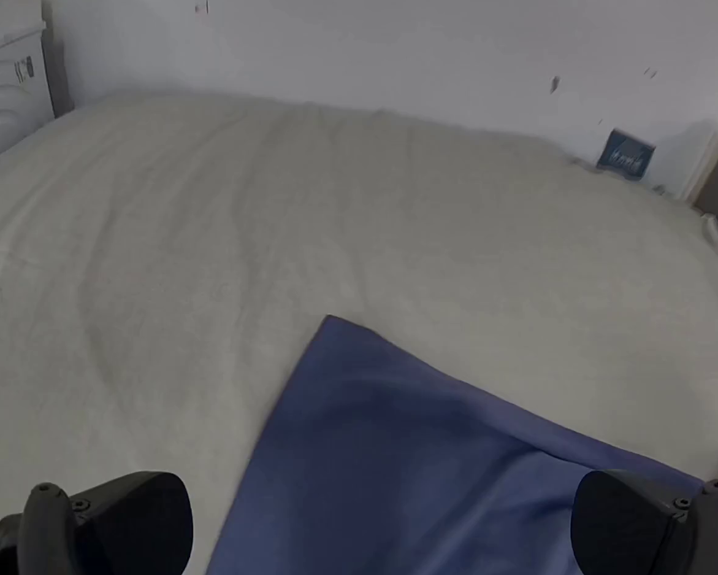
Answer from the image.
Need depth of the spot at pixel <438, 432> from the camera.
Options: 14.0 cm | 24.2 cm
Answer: 24.2 cm
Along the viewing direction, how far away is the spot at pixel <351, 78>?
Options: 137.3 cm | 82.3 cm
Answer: 82.3 cm
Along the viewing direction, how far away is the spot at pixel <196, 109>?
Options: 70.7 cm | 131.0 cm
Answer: 70.7 cm
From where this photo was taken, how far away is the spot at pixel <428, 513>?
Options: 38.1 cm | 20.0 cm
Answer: 20.0 cm
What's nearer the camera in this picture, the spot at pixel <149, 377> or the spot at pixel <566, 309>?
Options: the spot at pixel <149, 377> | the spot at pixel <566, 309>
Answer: the spot at pixel <149, 377>
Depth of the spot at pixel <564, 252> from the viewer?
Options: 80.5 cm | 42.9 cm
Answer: 42.9 cm
